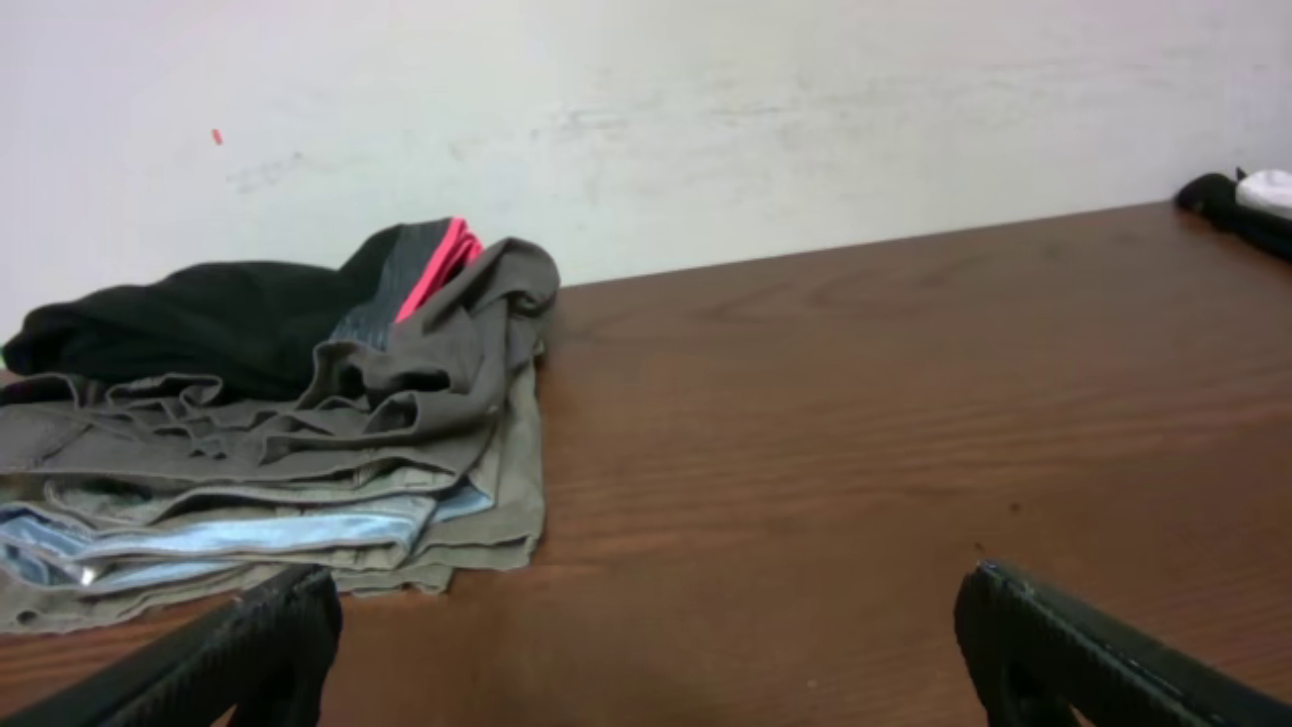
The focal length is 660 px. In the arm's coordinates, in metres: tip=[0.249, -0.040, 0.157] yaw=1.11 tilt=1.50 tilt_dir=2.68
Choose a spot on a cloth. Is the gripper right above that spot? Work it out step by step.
Cloth: pixel (231, 322)
Going straight down, the gripper lands: below the image
Gap right in the image ≈ -0.259 m
Gap up in the image ≈ 0.289 m
Image right, in the arm's axes = (cos(yaw), sin(yaw)) = (cos(1.11), sin(1.11)) = (0.445, 0.896)
Image up, in the arm's axes = (-sin(yaw), cos(yaw)) = (-0.896, 0.445)
Move = gap right · image right + gap up · image up = -0.259 · (0.445, 0.896) + 0.289 · (-0.896, 0.445) = (-0.374, -0.103) m
Goal = tip + move = (0.249, -0.040) + (-0.374, -0.103) = (-0.125, -0.143) m
Distance to move = √((-0.374)² + (-0.103)²) = 0.388 m
Lined up (within 0.02 m)? 0.388 ≥ 0.02, so no
